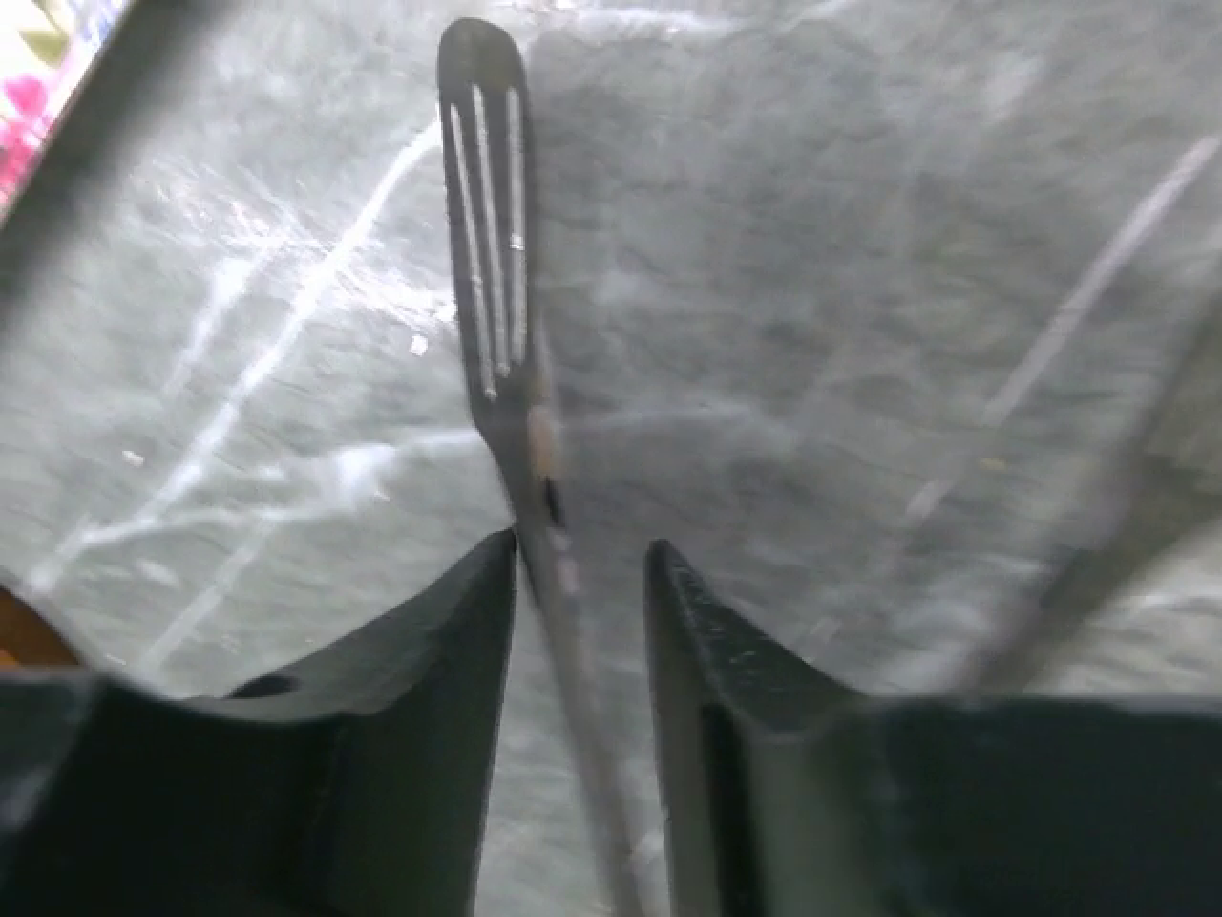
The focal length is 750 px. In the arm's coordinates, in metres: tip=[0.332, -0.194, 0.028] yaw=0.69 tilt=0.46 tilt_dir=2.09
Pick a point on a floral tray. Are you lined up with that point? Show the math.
Floral tray: pixel (52, 39)
Spot straight below the gripper: (576, 516)
Gap right in the image: about -0.082 m
Gap up in the image: about 0.090 m
Image right, in the arm's axes = (cos(yaw), sin(yaw)) = (cos(0.69), sin(0.69)) = (0.771, 0.637)
Image up, in the arm's axes = (-sin(yaw), cos(yaw)) = (-0.637, 0.771)
Move = gap right * image right + gap up * image up = -0.082 * (0.771, 0.637) + 0.090 * (-0.637, 0.771) = (-0.121, 0.017) m
New position = tip + move = (0.332, -0.194) + (-0.121, 0.017) = (0.211, -0.177) m
Distance to move = sqrt((-0.121)^2 + 0.017^2) = 0.122 m
Lined up (within 0.02 m)? 0.122 >= 0.02, so no
